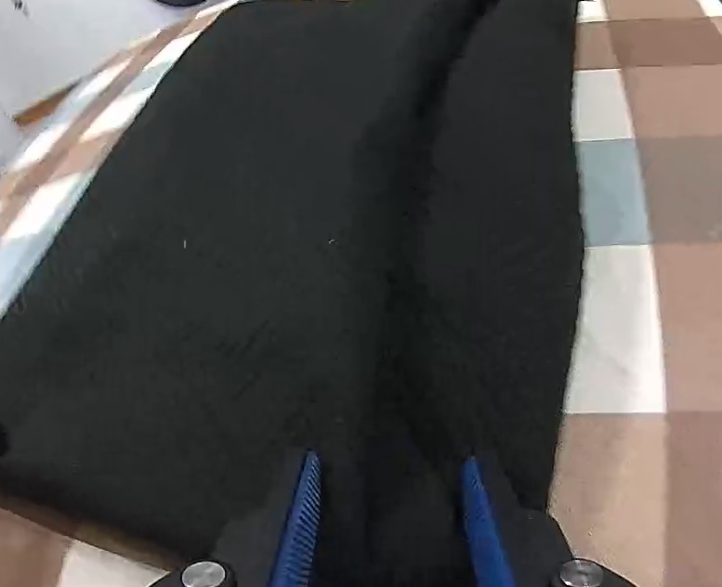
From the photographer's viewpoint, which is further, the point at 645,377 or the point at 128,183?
the point at 128,183

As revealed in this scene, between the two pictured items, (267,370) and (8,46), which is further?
(8,46)

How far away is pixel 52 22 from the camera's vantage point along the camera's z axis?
2200 mm

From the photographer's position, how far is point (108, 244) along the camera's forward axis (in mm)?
258

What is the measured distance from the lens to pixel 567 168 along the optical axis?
0.670ft

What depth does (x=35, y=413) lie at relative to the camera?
21.0 cm

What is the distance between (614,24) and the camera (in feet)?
0.97

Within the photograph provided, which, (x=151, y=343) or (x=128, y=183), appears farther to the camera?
(x=128, y=183)

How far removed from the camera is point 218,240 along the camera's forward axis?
229mm

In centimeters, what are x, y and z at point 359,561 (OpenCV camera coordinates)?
(-0.1, 6.5, 12.8)

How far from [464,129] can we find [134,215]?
162mm

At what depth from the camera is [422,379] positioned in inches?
6.26

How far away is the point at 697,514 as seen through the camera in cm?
12.1

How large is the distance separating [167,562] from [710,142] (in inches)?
10.65

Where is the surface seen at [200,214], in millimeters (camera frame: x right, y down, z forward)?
(-72, -36, 245)

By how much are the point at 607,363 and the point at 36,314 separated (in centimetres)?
25.3

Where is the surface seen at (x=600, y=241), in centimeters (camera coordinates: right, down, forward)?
(8.7, -2.0, 19.3)

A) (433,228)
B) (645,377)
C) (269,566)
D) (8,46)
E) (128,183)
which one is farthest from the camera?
(8,46)

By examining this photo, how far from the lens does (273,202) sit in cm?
22.9

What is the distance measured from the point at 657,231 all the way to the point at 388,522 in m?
0.14

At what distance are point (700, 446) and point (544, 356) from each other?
5.3 centimetres

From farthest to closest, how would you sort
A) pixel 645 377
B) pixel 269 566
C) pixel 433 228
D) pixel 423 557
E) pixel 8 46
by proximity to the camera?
pixel 8 46 → pixel 433 228 → pixel 645 377 → pixel 423 557 → pixel 269 566
